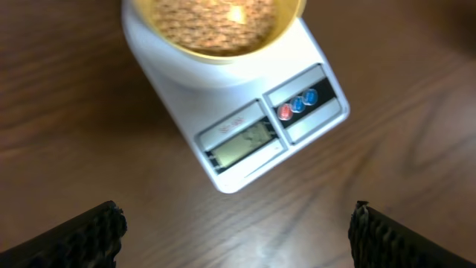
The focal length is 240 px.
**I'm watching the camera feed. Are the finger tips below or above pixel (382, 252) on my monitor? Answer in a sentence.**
In the photo, the finger tips are above pixel (382, 252).

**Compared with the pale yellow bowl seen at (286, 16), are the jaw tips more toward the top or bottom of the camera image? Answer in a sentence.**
The jaw tips are closer to the bottom edge than the pale yellow bowl seen at (286, 16).

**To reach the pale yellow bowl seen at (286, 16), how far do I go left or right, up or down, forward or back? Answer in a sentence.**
To touch the pale yellow bowl, the robot must shift its gripper 1.4 inches right, 2.9 inches up and 5.1 inches forward.

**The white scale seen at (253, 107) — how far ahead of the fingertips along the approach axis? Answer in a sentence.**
Along the tool axis, the white scale sits beyond the tool tip by 5.4 inches.

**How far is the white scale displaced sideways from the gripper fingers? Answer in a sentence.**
The horizontal offset in the image from the tool tip to the white scale is 0.5 inches right.

